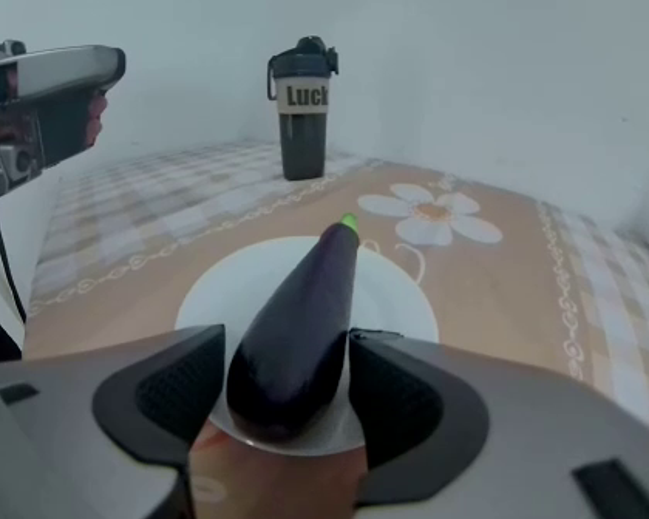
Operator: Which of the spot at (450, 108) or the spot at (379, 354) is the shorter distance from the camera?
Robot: The spot at (379, 354).
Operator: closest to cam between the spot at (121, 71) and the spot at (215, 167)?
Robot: The spot at (121, 71).
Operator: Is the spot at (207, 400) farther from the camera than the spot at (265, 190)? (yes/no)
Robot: No.
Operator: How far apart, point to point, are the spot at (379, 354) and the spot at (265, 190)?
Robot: 294 mm.
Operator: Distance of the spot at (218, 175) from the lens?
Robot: 382 mm.
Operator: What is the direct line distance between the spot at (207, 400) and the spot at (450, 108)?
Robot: 527 mm.
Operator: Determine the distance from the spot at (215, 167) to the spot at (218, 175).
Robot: 60 mm.
